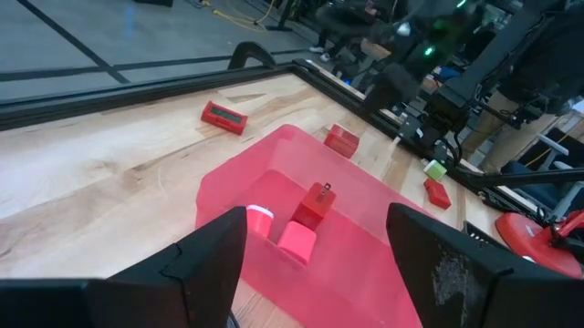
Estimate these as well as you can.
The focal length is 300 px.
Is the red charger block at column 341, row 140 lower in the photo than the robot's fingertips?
No.
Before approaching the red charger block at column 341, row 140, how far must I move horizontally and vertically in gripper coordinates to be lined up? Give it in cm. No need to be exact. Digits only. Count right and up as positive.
7, -8
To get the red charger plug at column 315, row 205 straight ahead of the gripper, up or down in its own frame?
down
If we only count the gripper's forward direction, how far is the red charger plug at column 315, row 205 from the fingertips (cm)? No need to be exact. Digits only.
17
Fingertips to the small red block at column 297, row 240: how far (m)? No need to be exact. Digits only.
0.17
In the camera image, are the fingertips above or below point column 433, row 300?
Above.
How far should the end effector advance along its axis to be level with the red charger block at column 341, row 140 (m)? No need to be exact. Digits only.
0.40
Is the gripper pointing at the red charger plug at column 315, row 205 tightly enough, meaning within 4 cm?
No.
